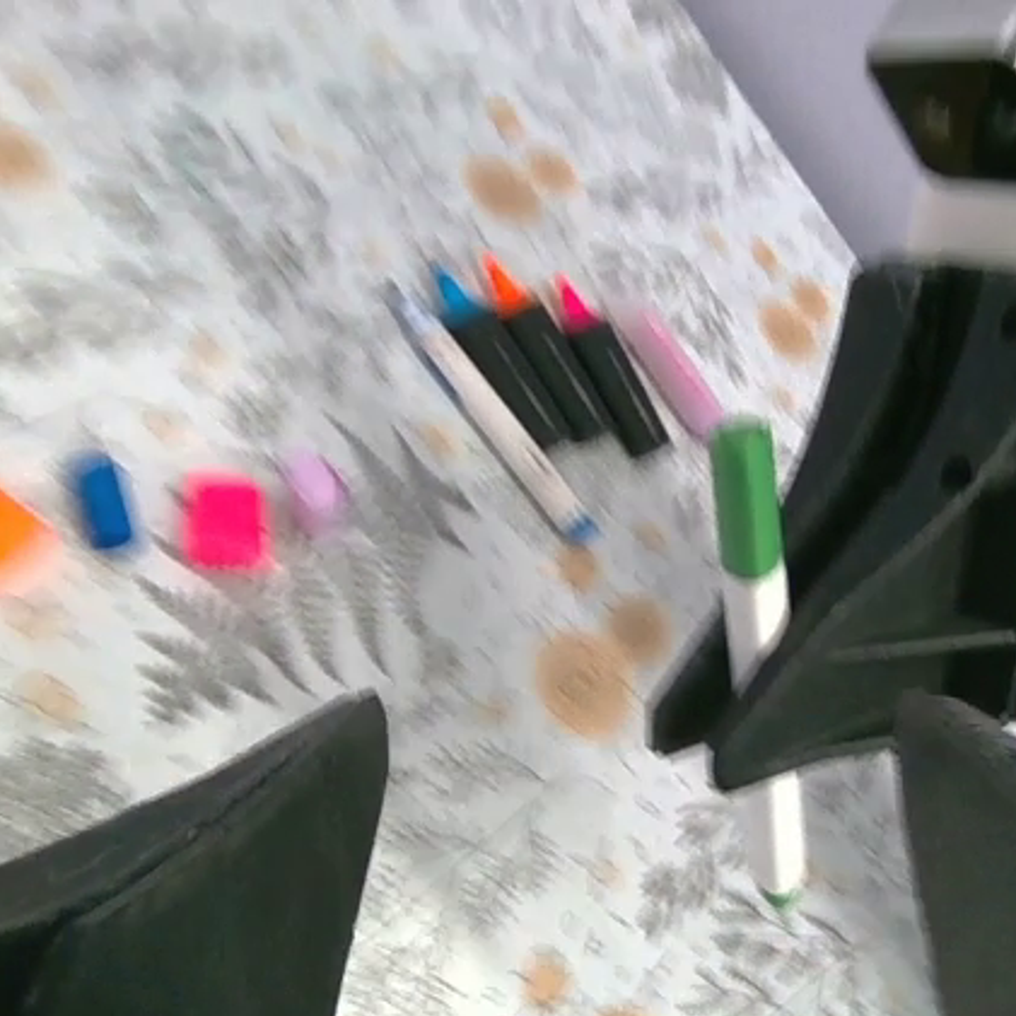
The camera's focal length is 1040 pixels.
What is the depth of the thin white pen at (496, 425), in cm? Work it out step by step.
True size ≈ 14.4 cm
Edges: (387, 288), (589, 541)
Size in the image = √((589 - 387)² + (541 - 288)²) = 324 px
Distance = focal length · true size / size in the image = 1040 · 14.4 / 324 = 46.2 cm
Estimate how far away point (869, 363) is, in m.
0.237
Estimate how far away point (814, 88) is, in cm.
68.2
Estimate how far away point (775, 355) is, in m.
0.594
